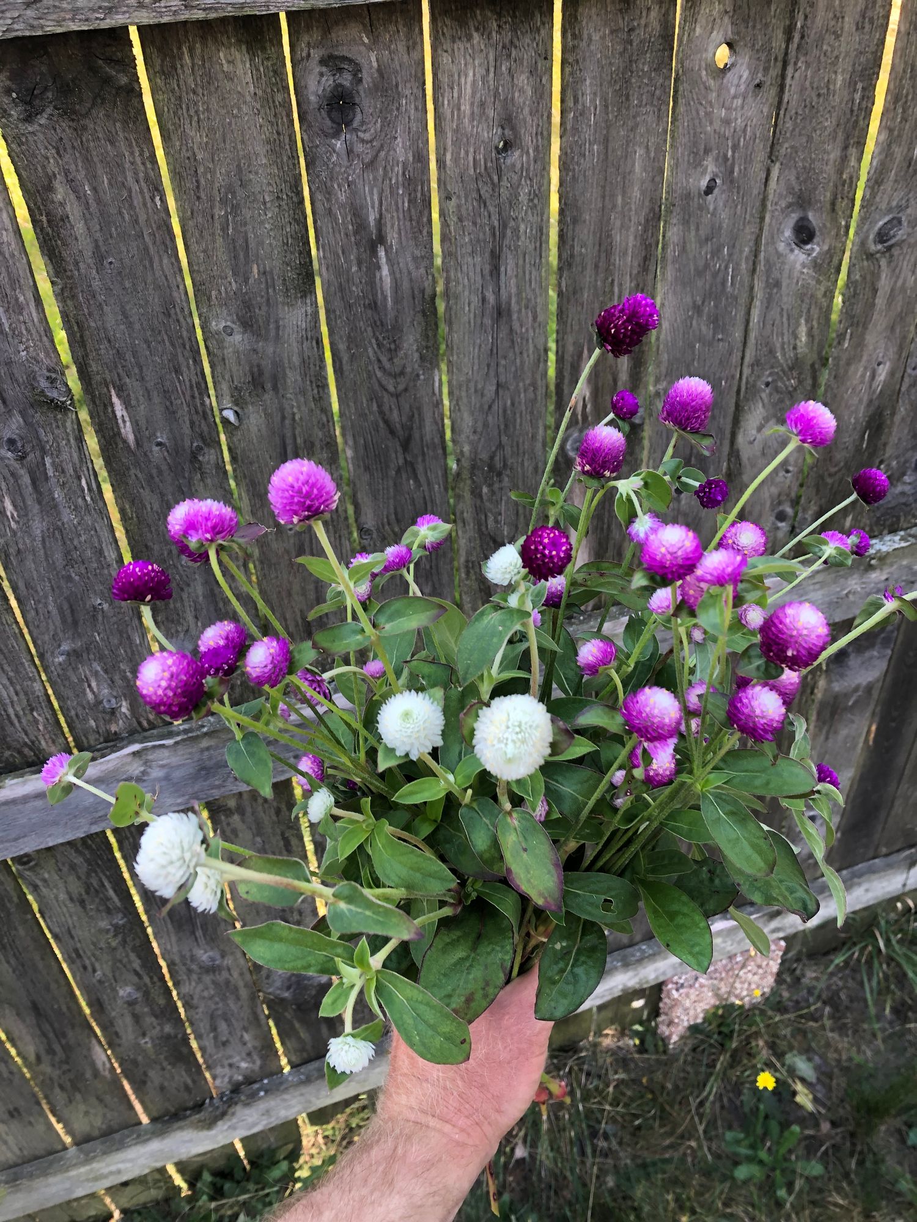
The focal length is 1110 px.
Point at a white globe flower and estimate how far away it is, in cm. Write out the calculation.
Location: (169, 852)
Edges: (153, 891), (187, 811)
Span in pixels = √((187 − 153)² + (891 − 811)²) = 87 px
Real span ≈ 3.5 cm
Distance from the camera = focal length × real span / span in pixels = 1110 × 3.5 / 87 = 44.7 cm
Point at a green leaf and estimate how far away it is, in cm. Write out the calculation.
Location: (570, 968)
Edges: (546, 1020), (589, 920)
Span in pixels = √((589 − 546)² + (1020 − 920)²) = 109 px
Real span ≈ 5.8 cm
Distance from the camera = focal length × real span / span in pixels = 1110 × 5.8 / 109 = 59.1 cm
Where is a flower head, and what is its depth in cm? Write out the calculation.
Location: (512, 735)
Edges: (500, 779), (524, 695)
Span in pixels = √((524 − 500)² + (779 − 695)²) = 87 px
Real span ≈ 3.8 cm
Distance from the camera = focal length × real span / span in pixels = 1110 × 3.8 / 87 = 48.5 cm
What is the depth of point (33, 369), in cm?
75.1
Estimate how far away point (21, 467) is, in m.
0.784
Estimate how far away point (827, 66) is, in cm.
82.9
